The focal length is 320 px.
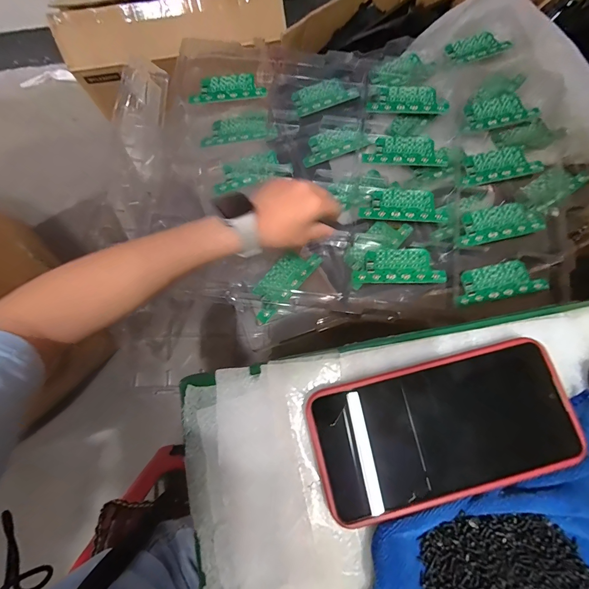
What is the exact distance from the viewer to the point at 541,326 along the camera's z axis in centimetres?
22.2

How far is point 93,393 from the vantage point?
3.086ft

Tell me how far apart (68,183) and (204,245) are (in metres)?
1.417

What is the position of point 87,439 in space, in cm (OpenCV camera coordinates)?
(-59.5, 41.6, 91.1)

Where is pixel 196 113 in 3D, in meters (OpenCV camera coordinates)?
(-0.171, -0.314, 0.549)

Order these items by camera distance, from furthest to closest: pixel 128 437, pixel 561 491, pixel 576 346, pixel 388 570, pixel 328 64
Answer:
1. pixel 128 437
2. pixel 328 64
3. pixel 576 346
4. pixel 561 491
5. pixel 388 570

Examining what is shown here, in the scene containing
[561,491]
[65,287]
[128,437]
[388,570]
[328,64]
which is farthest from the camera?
[128,437]

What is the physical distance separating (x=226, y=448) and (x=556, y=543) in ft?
0.681

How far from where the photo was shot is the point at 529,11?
60.9 cm

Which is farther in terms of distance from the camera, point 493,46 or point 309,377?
point 493,46

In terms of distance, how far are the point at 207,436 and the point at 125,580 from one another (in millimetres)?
275

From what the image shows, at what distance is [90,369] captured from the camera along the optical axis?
90.6 centimetres

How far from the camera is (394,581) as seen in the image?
6.78 inches

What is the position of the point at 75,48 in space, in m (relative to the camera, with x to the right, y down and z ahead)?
(-0.573, -0.643, 0.826)

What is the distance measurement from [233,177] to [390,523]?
1.686 ft

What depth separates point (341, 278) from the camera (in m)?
0.543

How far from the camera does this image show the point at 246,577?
19.3 centimetres

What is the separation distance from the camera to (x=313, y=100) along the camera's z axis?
1.878 feet

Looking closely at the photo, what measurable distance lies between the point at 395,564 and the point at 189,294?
36.44 inches

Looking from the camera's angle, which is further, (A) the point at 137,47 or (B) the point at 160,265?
(A) the point at 137,47

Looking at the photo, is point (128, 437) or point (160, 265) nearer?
point (160, 265)

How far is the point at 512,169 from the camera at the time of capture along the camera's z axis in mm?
513

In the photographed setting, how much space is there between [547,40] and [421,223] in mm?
438
